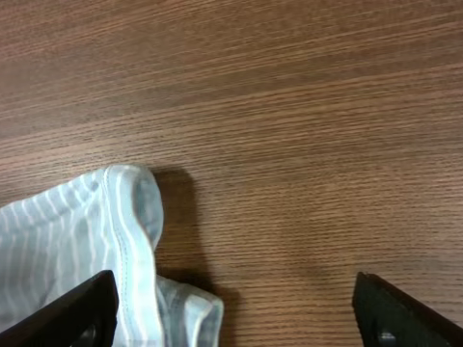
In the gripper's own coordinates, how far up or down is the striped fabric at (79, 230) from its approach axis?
3.6cm down.
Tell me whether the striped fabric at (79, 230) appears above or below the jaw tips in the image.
Above.
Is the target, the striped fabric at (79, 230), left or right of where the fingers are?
Left.
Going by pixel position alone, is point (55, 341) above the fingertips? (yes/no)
No.
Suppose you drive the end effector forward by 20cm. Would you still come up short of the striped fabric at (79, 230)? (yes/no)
No.
